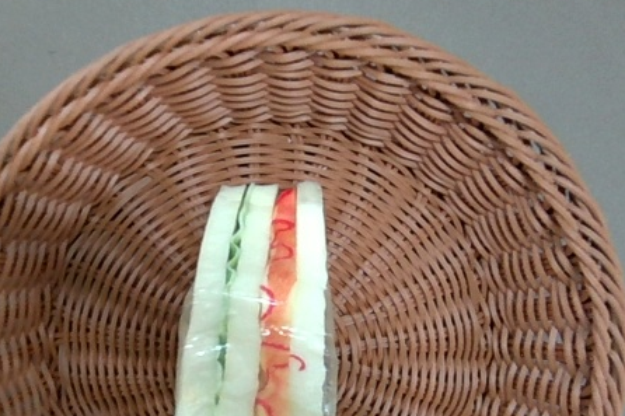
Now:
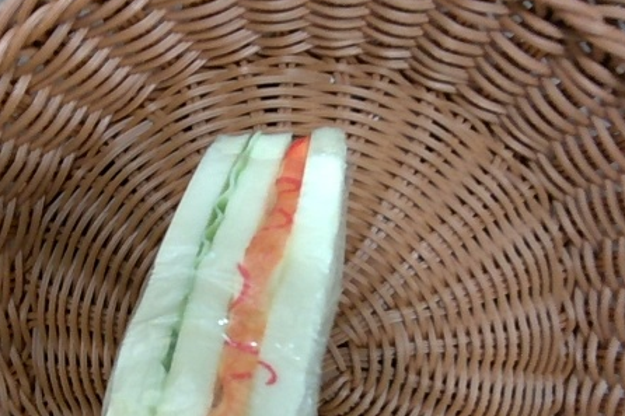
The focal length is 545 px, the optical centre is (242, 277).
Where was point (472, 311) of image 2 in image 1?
[408, 313]
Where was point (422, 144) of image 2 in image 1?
[361, 187]
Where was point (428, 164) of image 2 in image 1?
[366, 201]
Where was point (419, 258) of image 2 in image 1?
[364, 274]
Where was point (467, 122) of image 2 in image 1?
[394, 168]
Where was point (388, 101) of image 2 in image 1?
[333, 155]
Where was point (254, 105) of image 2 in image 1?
[230, 162]
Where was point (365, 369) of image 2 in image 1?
hidden
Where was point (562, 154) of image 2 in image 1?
[465, 190]
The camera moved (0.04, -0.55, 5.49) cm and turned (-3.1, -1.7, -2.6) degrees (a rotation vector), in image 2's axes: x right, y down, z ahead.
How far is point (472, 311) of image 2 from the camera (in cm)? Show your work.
In image 1: (408, 313)
Lens distortion: small
With the camera's turn undone = (408, 313) rotated by (3.1, 1.7, 2.6) degrees = (424, 292)
Disparity in x = 424 - 472 = -48 px
Pixels from centre = 424 - 242 = 182 px
Depth = (focal length * move right - pixels from centre * move ahead) / disparity = (545 * 0.04 - 182 * 5.49) / (-48) = (21.8 - 999.18) / (-48) = -977.38 / (-48) = 20.4 cm
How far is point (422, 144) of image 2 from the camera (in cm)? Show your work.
In image 1: (361, 187)
Lens distortion: small
With the camera's turn undone = (361, 187) rotated by (3.1, 1.7, 2.6) degrees = (384, 162)
Disparity in x = 384 - 422 = -38 px
Pixels from centre = 384 - 242 = 142 px
Depth = (focal length * move right - pixels from centre * move ahead) / disparity = (545 * 0.04 - 142 * 5.49) / (-38) = (21.8 - 779.58) / (-38) = -757.78 / (-38) = 19.9 cm
